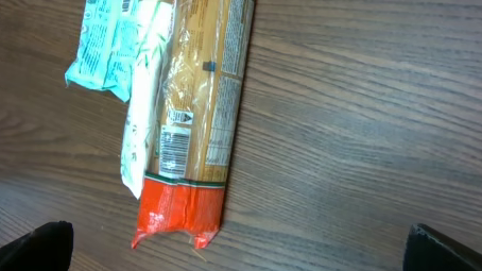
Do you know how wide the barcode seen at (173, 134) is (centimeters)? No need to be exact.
2cm, roughly.
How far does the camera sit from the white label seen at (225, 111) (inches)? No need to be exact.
Its depth is about 13in.
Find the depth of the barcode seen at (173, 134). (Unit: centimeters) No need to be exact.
I'd estimate 30cm.
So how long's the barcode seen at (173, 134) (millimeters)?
I make the barcode seen at (173, 134) about 43mm.
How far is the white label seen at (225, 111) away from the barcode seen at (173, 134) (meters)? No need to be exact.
Close to 0.05m.
